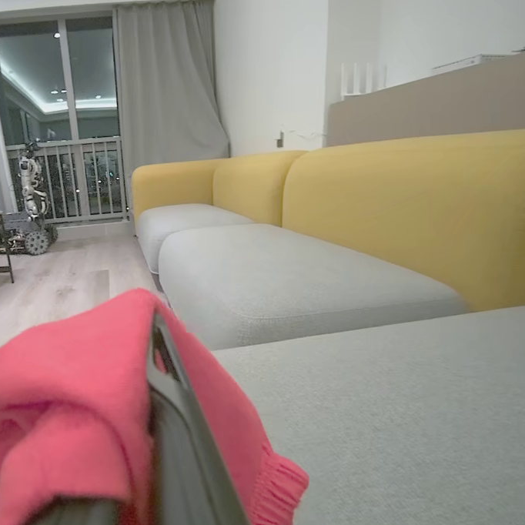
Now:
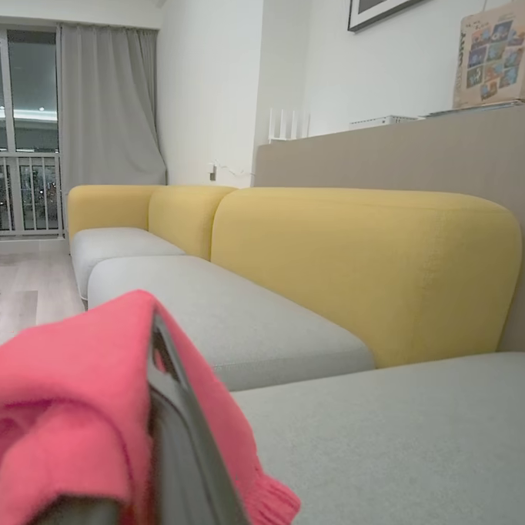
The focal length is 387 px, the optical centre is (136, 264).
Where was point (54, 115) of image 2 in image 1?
[112, 101]
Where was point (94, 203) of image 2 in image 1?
[157, 182]
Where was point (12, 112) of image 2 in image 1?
[74, 102]
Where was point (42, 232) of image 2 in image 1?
[107, 216]
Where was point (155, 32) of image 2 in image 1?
[212, 2]
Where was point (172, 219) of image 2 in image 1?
[239, 190]
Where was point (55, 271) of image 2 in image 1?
[122, 251]
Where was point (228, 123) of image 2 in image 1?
[294, 86]
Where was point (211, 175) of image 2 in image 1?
[278, 142]
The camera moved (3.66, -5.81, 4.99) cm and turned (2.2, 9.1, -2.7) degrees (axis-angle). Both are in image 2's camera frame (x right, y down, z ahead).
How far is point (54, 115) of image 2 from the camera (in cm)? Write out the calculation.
In image 1: (112, 101)
Lens distortion: small
Corrected for the turn = (112, 101) rotated by (-2.2, -9.1, 2.7) degrees = (58, 113)
Disparity in x = 58 − 54 = 4 px, too small to triangulate
Depth by eye ≈ 383.1 cm
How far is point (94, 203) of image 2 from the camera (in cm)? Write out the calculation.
In image 1: (157, 182)
Lens distortion: small
Corrected for the turn = (157, 182) rotated by (-2.2, -9.1, 2.7) degrees = (99, 197)
Disparity in y = 197 − 203 = -6 px, too small to triangulate
Depth by eye ≈ 293.3 cm
